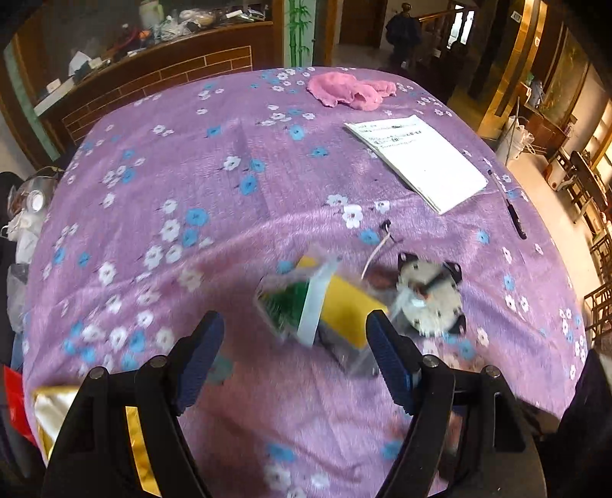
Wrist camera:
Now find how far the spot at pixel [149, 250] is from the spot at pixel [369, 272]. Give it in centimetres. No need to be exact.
21 cm

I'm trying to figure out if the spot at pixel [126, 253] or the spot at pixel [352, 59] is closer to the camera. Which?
the spot at pixel [126, 253]

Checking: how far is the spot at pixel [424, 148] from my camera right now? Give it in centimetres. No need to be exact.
30 cm

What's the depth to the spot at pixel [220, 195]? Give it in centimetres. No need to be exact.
24 cm

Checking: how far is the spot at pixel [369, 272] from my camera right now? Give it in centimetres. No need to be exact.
20 cm

